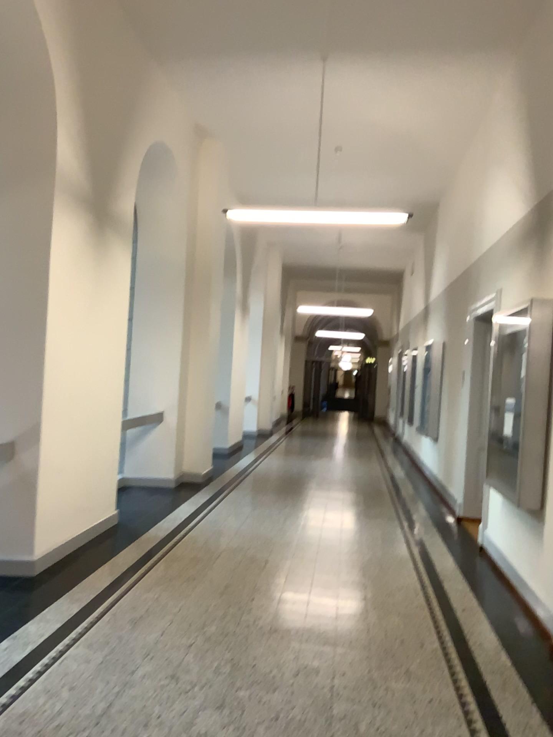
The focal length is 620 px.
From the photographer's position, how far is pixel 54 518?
4.69 meters

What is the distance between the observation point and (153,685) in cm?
298

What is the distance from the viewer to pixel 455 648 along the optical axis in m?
3.60

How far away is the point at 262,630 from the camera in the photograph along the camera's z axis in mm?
3666

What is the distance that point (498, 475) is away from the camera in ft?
16.0

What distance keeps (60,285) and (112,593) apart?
2.23 m

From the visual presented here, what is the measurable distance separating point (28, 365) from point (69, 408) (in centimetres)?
56

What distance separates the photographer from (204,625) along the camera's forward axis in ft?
12.1

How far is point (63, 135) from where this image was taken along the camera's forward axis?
449 cm

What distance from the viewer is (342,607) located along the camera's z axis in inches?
161

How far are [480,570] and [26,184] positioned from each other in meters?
4.52

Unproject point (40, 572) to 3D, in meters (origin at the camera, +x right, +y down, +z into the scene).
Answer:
(-1.74, 1.51, 4.51)

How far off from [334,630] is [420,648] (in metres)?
0.51

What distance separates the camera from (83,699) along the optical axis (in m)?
2.82

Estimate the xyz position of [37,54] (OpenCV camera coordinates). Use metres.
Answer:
(-1.66, -2.15, 4.25)

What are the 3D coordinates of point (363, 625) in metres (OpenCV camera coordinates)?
(0.53, 1.61, 3.84)
